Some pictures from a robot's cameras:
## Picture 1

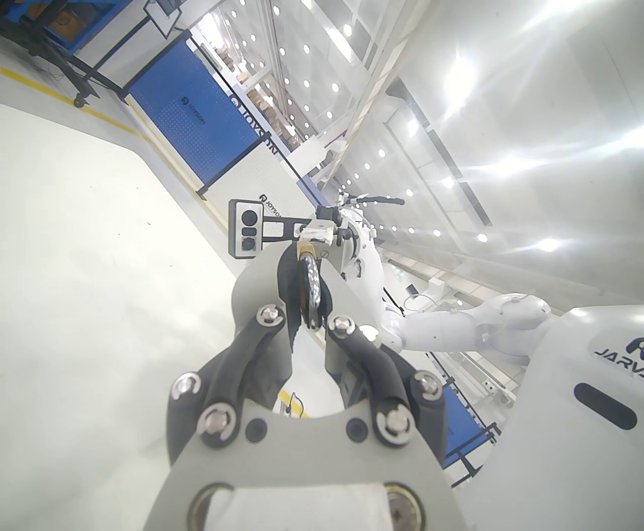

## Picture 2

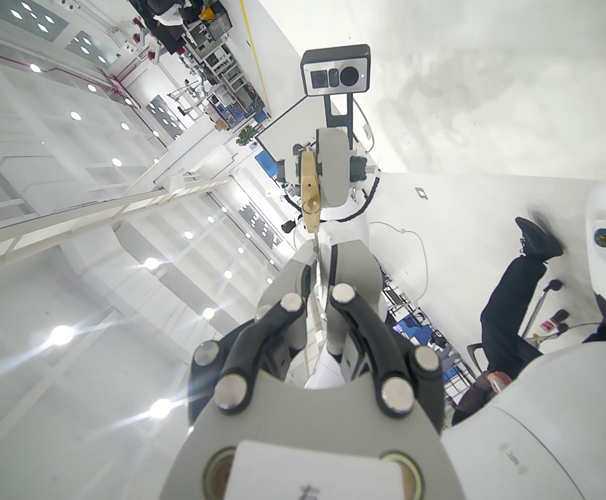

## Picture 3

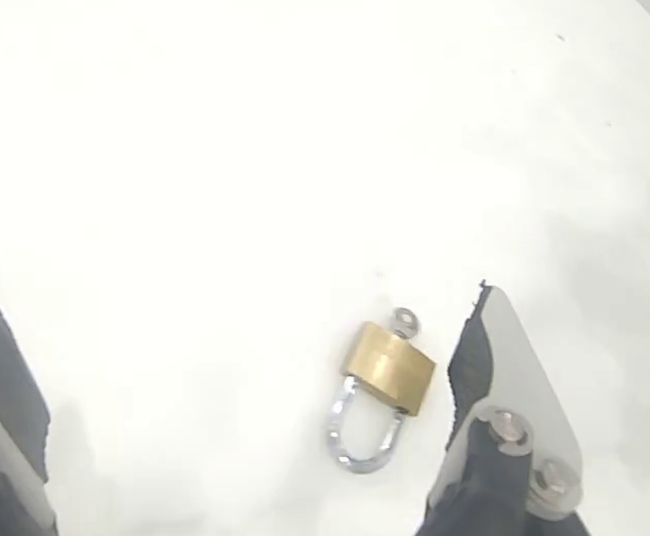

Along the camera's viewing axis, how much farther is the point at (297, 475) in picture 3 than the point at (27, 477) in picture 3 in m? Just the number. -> 0.17
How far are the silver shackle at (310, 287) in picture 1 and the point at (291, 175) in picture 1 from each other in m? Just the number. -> 3.12
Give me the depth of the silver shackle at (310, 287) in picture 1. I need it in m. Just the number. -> 0.11
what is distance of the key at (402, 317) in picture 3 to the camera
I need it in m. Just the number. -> 0.30
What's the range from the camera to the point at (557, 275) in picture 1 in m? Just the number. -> 4.19
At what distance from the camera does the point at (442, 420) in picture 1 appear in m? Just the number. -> 0.06
